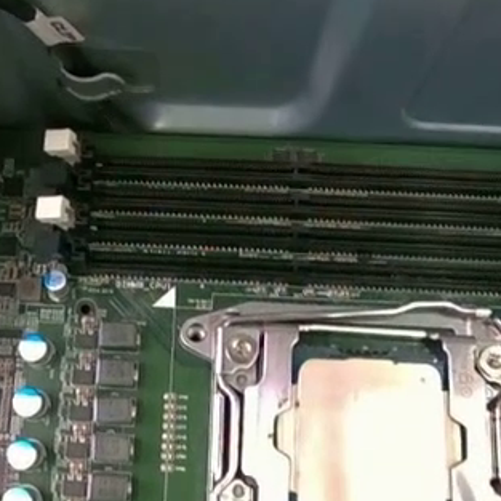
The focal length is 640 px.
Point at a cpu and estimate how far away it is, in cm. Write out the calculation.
Location: (365, 429)
Edge pixels: (275, 438), (452, 446)
Apparent span = √((452 - 275)² + (446 - 438)²) = 177 px
True span ≈ 4.8 cm
Distance = focal length · true span / apparent span = 640 · 4.8 / 177 = 17.4 cm
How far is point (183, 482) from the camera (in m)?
0.174
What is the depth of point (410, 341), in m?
0.177
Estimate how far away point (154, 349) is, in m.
0.182
